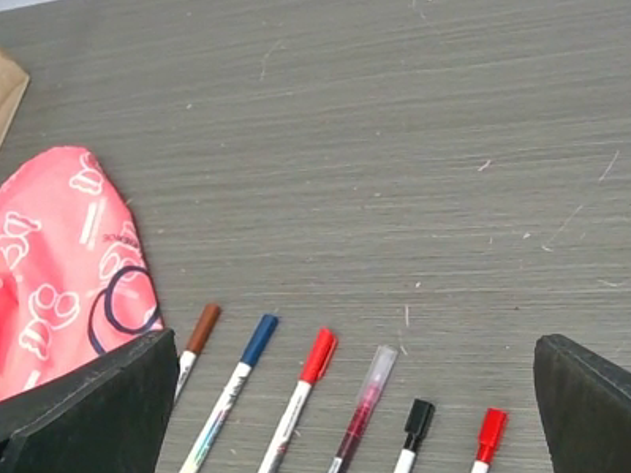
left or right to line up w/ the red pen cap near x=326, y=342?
For the red pen cap near x=326, y=342, it's left.
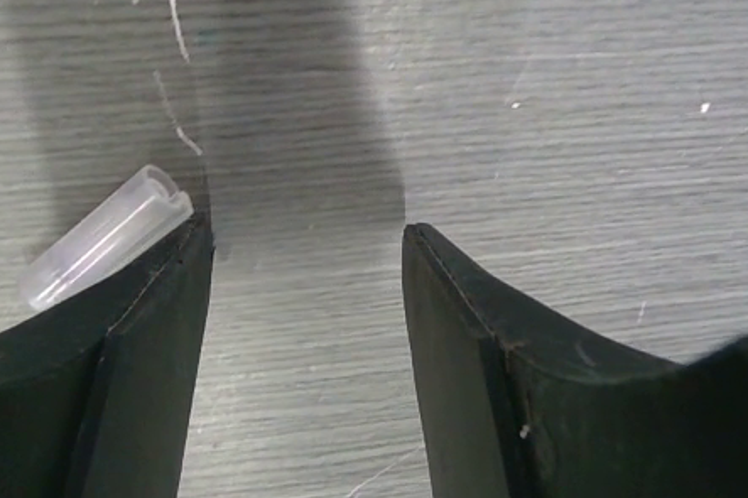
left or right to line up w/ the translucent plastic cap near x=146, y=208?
For the translucent plastic cap near x=146, y=208, it's left.
